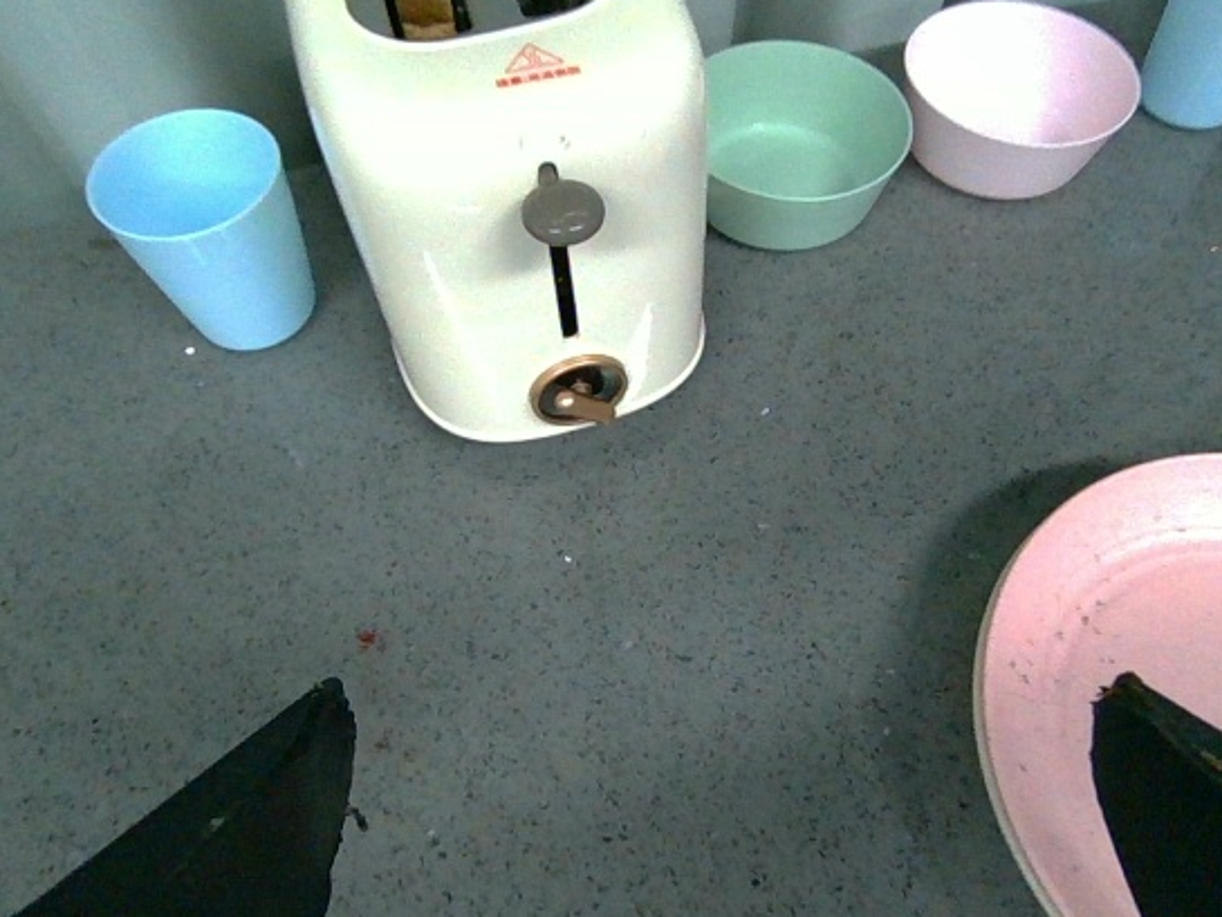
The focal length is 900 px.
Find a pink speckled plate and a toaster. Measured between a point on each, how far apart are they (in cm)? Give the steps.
Pink speckled plate: at (1200, 575), depth ≈ 35.4 cm
Toaster: at (512, 133), depth ≈ 26.3 cm
Offset in the image plane ≈ 29.5 cm
Depth offset = 35.4 - 26.3 = 9.1 cm
Straight-line distance = √(offset in the image plane² + depth offset²) = √(29.5² + 9.1²) = 30.9 cm
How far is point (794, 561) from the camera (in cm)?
36.9
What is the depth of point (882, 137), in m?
0.459
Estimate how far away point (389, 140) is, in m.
0.262
